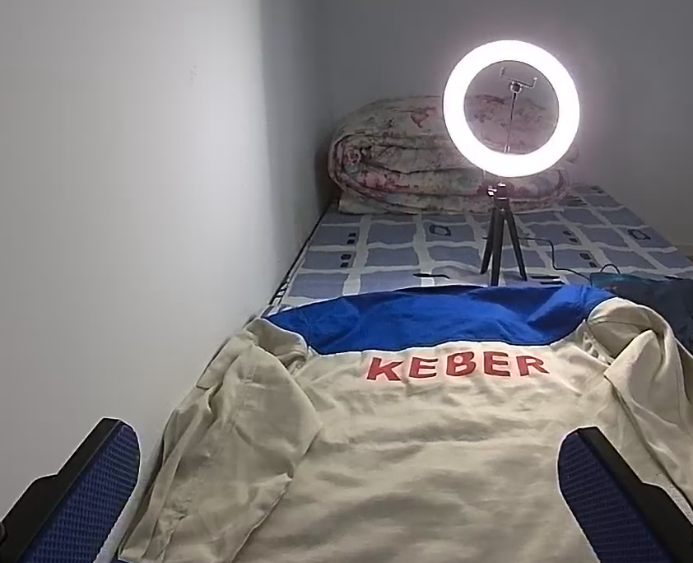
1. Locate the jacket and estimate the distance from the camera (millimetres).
(x=423, y=503), 481 mm
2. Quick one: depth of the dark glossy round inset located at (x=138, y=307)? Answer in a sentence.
I can't find the dark glossy round inset in this picture.
